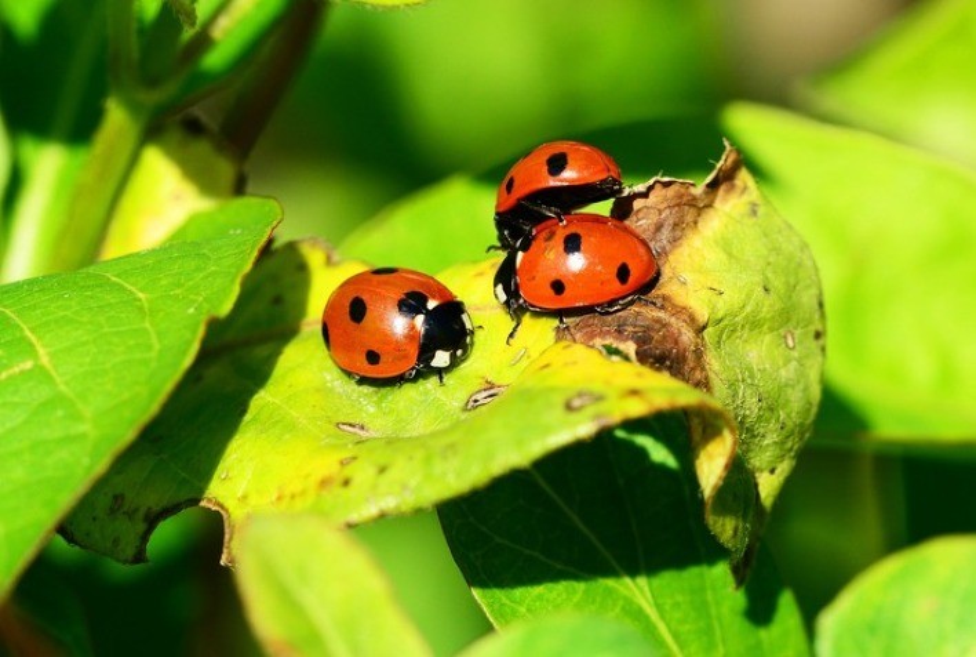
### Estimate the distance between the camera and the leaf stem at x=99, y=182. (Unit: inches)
4.2 inches

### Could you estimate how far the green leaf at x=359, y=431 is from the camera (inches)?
3.7 inches

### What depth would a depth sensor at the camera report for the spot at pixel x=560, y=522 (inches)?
3.8 inches

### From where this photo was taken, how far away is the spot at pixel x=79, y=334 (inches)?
3.4 inches

